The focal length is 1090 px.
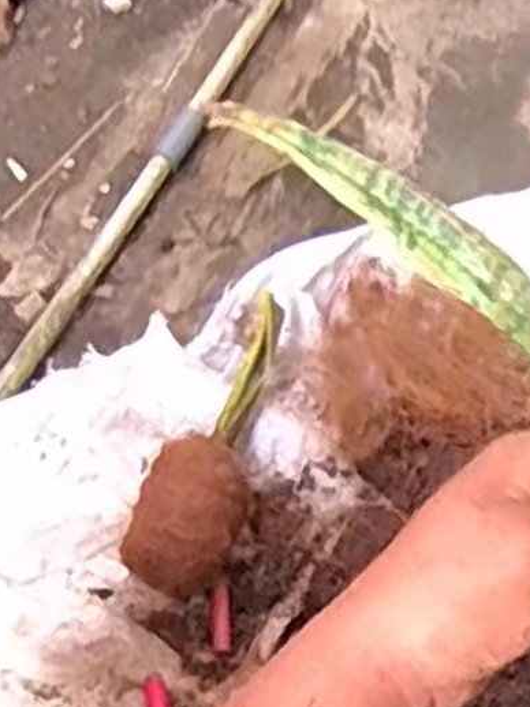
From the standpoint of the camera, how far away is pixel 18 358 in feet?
3.004

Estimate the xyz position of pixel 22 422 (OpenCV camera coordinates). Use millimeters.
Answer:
(-190, 54, 866)

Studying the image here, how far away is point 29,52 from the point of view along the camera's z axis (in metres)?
1.156

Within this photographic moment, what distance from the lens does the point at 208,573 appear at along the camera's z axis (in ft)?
2.566

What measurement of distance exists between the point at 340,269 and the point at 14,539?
0.364 m

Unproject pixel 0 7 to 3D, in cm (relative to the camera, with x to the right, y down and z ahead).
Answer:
(-27.3, -35.9, 114.3)

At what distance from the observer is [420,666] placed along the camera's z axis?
0.365 metres

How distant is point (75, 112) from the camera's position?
3.636 ft

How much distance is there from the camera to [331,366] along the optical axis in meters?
0.889

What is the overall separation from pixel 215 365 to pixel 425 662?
0.572 m

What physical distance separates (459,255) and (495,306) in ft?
0.073

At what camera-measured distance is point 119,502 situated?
0.846 m

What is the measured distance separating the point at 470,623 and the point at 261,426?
0.528m

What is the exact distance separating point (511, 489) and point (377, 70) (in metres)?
0.822

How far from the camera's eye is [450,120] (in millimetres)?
1080

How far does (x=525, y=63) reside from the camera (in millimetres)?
1123

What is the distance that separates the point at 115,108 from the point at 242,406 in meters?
0.395

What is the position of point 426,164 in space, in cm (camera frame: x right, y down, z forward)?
(15.8, -18.4, 105.0)
